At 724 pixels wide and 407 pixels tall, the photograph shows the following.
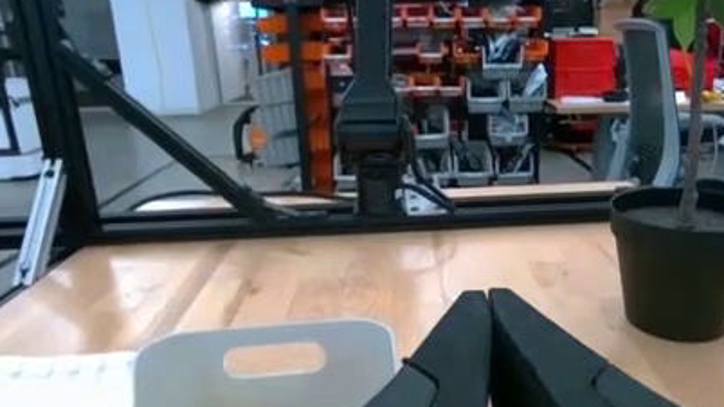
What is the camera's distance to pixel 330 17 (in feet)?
7.73

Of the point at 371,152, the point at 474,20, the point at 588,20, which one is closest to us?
the point at 371,152

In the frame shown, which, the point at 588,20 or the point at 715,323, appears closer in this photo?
the point at 715,323

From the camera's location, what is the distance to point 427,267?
61.4 centimetres

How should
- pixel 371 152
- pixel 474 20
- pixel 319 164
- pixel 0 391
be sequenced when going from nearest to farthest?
pixel 0 391, pixel 371 152, pixel 474 20, pixel 319 164

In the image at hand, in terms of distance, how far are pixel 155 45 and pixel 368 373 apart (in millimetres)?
5352

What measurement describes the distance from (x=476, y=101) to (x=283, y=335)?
6.358 ft

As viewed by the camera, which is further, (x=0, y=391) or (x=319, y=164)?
(x=319, y=164)

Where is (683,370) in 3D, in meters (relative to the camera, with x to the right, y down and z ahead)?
(0.240, 0.124, 0.406)

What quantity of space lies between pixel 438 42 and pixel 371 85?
1.66 metres

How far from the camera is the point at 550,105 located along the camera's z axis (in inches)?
85.03

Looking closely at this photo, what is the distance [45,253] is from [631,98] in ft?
5.86

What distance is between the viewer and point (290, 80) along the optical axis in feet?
8.53

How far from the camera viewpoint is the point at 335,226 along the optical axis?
0.73 metres

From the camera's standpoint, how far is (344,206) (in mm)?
774

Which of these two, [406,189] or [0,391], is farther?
[406,189]

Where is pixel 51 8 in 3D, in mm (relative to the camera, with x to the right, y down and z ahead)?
(-334, -212, 669)

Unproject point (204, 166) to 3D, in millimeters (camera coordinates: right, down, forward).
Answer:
(-185, -44, 720)

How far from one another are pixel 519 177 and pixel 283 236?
5.536ft

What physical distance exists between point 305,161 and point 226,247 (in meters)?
1.92

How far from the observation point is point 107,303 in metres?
0.58

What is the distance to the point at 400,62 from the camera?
2.29 m

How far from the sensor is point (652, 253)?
0.43 meters
